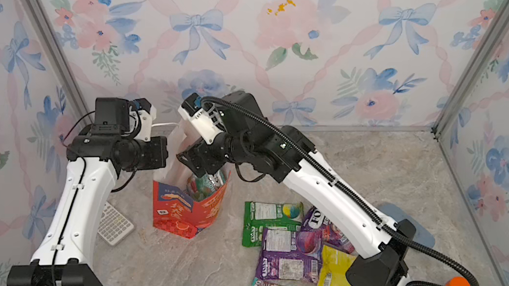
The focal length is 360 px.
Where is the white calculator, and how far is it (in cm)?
(114, 226), 98.0 cm
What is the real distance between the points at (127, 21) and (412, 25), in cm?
76.9
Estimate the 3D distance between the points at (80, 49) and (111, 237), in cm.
53.9
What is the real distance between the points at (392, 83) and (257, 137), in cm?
72.8
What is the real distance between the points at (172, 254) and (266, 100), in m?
0.55
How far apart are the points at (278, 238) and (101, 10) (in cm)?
75.1
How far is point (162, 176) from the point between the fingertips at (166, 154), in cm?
5.6
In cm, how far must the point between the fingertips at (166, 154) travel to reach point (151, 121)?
10.9
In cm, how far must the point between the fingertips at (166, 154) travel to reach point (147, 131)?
11.1
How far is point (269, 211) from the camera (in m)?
1.00
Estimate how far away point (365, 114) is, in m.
1.23
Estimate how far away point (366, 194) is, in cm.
106.6
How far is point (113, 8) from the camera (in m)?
0.95
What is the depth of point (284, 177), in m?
0.58
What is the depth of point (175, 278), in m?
0.91
